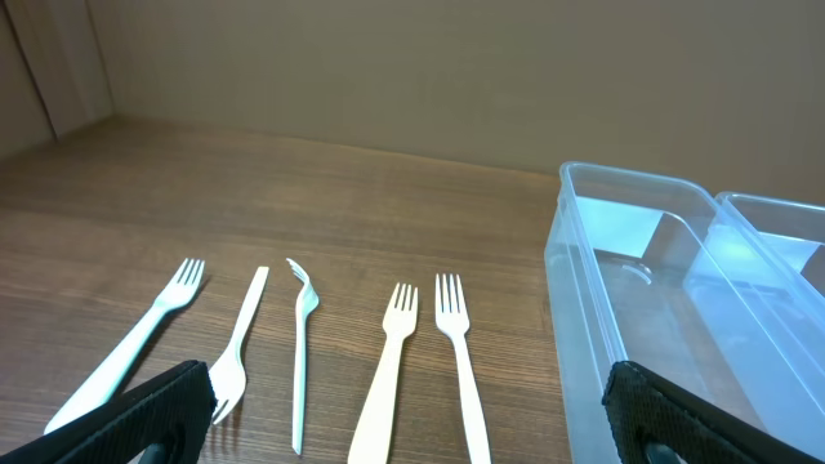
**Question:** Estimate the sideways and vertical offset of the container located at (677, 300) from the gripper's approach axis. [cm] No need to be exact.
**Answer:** Go 25 cm right and 16 cm down.

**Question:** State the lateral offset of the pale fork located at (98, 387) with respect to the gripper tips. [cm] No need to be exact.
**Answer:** 20 cm left, roughly.

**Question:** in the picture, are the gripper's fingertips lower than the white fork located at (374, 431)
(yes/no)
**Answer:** No.

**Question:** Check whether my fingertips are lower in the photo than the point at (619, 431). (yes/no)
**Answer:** No.

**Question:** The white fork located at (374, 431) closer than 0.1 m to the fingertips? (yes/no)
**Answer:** no

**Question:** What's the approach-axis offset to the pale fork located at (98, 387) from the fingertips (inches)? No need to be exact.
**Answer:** About 5 in, forward only.

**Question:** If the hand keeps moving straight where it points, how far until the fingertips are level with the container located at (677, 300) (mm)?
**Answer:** Still 256 mm.

